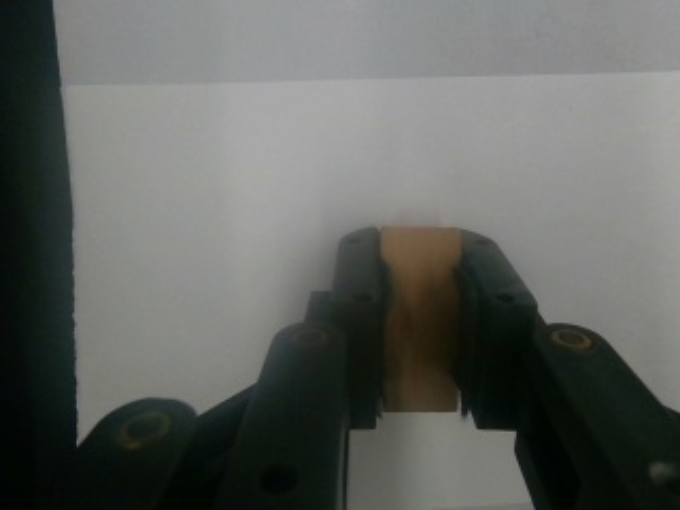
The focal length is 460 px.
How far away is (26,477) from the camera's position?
113 mm

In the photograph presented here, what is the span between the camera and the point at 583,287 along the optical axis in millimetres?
107

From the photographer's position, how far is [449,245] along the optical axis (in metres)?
0.086

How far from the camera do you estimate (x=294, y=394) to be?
0.062 metres

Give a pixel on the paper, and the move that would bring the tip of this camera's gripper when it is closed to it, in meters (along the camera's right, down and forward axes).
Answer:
(566, 192), offset (0.037, -0.021, -0.005)

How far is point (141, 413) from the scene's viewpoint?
0.210 feet

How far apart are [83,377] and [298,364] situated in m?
0.070

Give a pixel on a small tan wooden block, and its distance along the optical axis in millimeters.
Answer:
[419,319], 87 millimeters

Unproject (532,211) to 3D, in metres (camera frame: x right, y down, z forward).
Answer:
(0.046, -0.010, 0.107)

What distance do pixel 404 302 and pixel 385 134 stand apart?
43mm

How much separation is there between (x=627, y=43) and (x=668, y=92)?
0.050ft

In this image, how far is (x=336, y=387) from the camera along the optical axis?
0.206 ft

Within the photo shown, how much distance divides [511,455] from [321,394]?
0.231ft

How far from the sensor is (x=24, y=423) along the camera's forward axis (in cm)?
11.3

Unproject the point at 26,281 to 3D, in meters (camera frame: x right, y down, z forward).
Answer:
(-0.072, 0.006, 0.112)

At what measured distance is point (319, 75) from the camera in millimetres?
109
